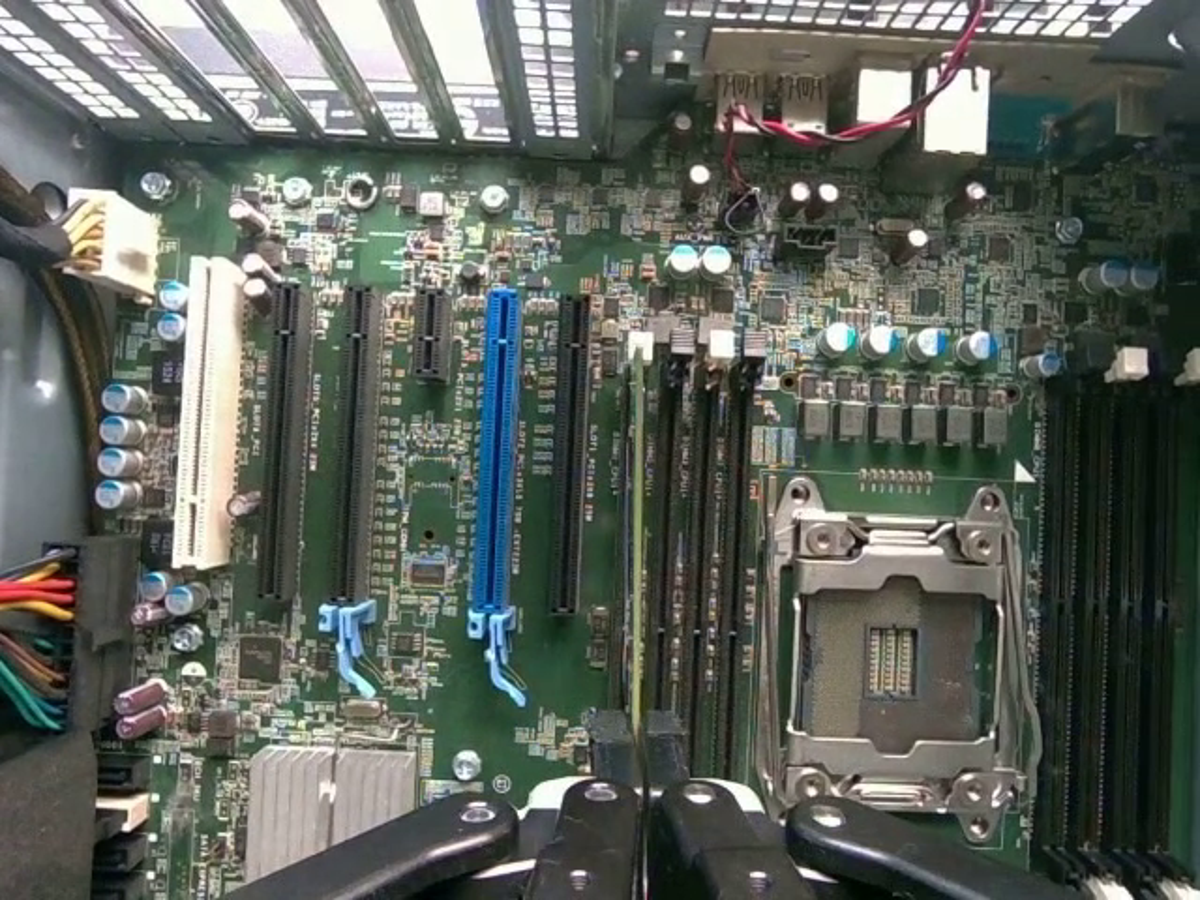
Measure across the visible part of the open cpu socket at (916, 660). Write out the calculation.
True span ~ 7.7 cm
Edges: (760, 653), (1026, 666)
Span in the image = sqrt((1026 - 760)**2 + (666 - 653)**2) = 266 px
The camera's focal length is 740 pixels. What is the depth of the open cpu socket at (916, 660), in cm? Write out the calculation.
Distance from the camera = focal length * true span / span in the image = 740 * 7.7 / 266 = 21.4 cm
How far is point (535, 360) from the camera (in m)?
0.22
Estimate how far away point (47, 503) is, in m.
0.20
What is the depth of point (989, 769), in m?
0.21
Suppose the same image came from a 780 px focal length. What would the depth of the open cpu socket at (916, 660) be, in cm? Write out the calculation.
Distance from the camera = focal length * true span / span in the image = 780 * 7.7 / 266 = 22.6 cm
